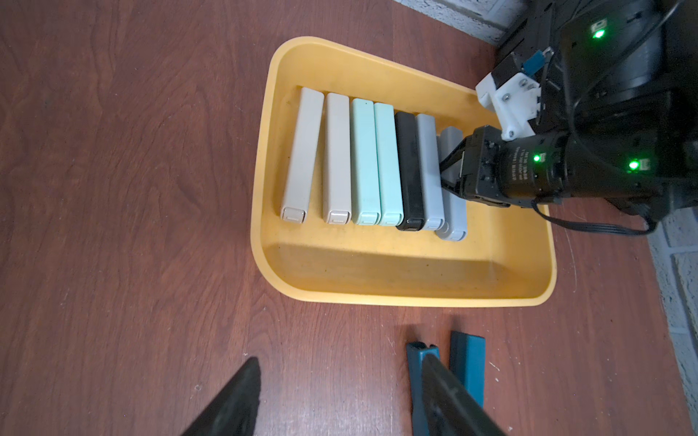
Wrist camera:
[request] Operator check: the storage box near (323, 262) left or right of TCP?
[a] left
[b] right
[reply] [a]
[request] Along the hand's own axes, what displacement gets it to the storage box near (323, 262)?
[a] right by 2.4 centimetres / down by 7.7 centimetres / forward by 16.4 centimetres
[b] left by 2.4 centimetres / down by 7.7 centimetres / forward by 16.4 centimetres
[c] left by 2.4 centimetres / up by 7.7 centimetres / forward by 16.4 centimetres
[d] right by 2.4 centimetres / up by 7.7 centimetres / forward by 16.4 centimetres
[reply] [b]
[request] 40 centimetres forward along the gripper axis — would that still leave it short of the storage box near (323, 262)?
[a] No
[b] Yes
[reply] [a]
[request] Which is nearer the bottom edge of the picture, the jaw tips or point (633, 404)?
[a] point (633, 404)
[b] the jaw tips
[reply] [a]
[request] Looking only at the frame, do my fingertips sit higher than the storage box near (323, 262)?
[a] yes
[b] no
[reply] [b]
